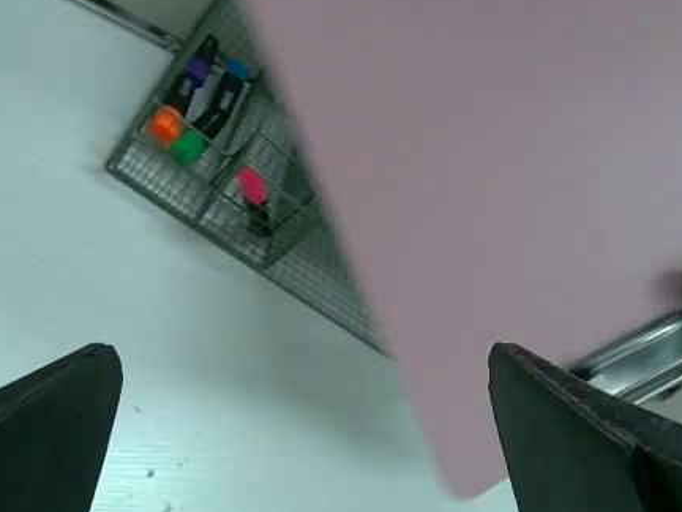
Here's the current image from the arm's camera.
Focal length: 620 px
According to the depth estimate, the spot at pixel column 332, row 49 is 23 centimeters from the camera.
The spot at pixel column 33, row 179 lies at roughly 48 centimeters from the camera.
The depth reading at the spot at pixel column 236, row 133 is 69 centimeters.
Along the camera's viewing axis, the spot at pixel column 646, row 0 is 26 centimeters out.
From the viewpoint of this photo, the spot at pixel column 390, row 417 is 62 centimeters away.
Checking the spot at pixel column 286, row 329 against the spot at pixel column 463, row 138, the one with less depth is the spot at pixel column 463, row 138.
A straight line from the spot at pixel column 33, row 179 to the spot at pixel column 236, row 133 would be 26 centimeters long.
